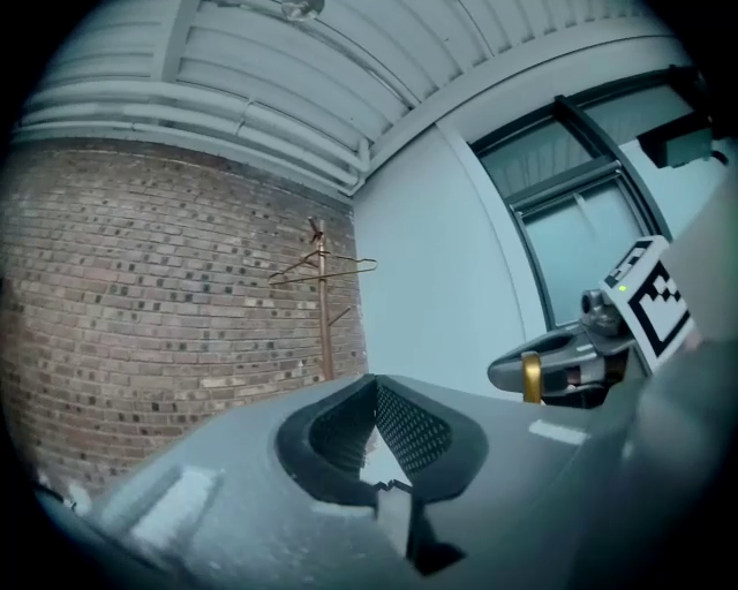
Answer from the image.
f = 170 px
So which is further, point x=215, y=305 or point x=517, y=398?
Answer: Point x=215, y=305.
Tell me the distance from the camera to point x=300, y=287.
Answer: 106.6 centimetres.
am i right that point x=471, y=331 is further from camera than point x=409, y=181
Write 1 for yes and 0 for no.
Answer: 0
